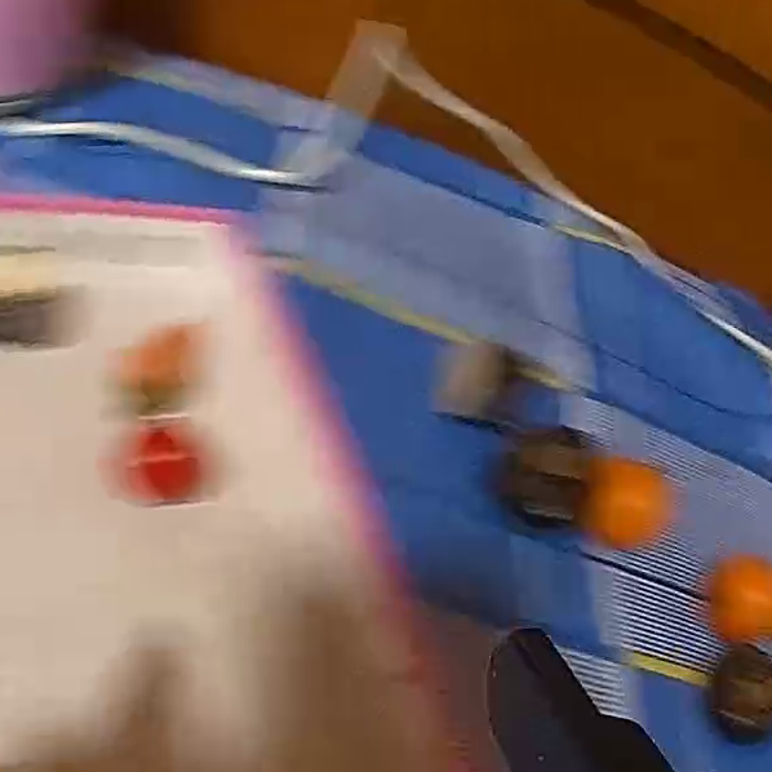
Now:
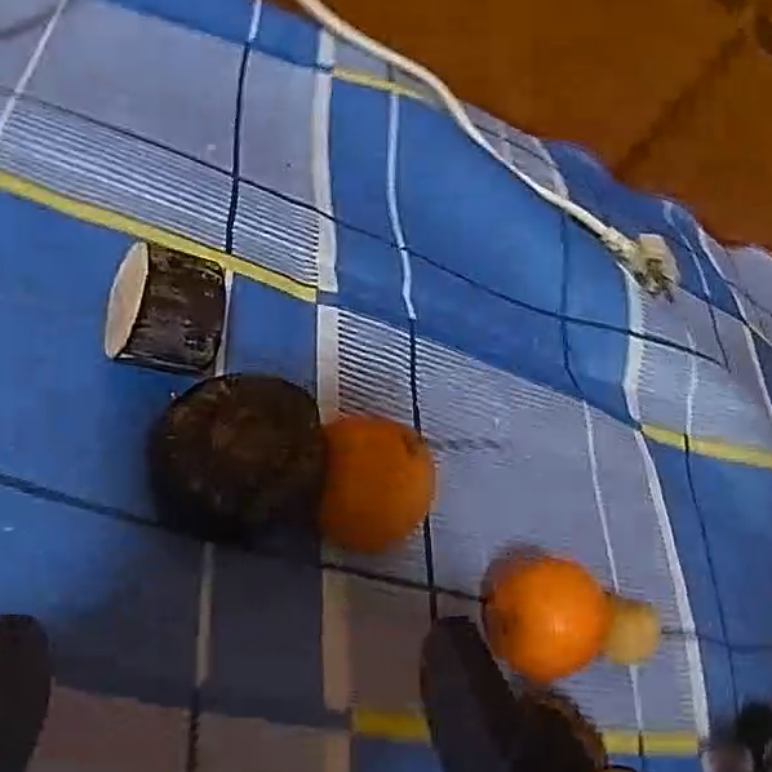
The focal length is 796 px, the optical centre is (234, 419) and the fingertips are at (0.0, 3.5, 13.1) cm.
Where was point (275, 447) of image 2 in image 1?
[570, 471]
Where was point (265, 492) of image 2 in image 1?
[558, 509]
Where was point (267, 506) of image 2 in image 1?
[561, 517]
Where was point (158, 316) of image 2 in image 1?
[495, 390]
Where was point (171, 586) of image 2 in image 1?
[496, 561]
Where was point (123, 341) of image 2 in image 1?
[450, 404]
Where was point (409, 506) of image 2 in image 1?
[652, 524]
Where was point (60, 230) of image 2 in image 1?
[391, 329]
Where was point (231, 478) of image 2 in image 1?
[538, 497]
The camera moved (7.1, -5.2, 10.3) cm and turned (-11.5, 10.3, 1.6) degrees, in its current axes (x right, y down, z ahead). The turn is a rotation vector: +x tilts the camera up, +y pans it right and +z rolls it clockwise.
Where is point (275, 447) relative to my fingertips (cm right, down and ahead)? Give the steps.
Match in image 1: (570, 471)
Lens distortion: too large to triangulate
Depth by eye: about 21.3 cm
Right of the camera = (x - centre x) * depth / focal length = (275 - 234) * 21.3 / 796 = 1.1 cm
Down from the camera = (y - centre y) * depth / focal length = (447 - 419) * 21.3 / 796 = 0.7 cm
From the fingertips = (right, down, depth) - fingertips = (1.1, 0.7, 21.3) - (0.0, 3.5, 13.1) = (1.1, -2.8, 8.2) cm
Would closing now pinch that exact spot? no
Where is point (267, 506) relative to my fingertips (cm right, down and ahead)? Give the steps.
Match in image 1: (561, 517)
Lens distortion: significant, but it mostly cancels in the depth
With the camera's turn undone = (561, 517) rotated by (11.5, -10.3, -1.6) degrees = (403, 349)
Parallax in y = 349 - 506 = -157 px
Pixels from centre = 349 - 419 = -70 px
Depth = (focal length * move down - pixels from centre * move ahead) / parallax = (796 * (-5.2) - (-70) * 10.3) / (-157) = (-4139.2 - (-721)) / (-157) = -3418.2 / (-157) = 21.8 cm
Right of the camera = (x - centre x) * depth / focal length = (267 - 234) * 21.8 / 796 = 0.9 cm
Down from the camera = (y - centre y) * depth / focal length = (506 - 419) * 21.8 / 796 = 2.4 cm
From the fingertips = (right, down, depth) - fingertips = (0.9, 2.4, 21.8) - (0.0, 3.5, 13.1) = (0.9, -1.1, 8.7) cm
Would closing now pinch that exact spot? no
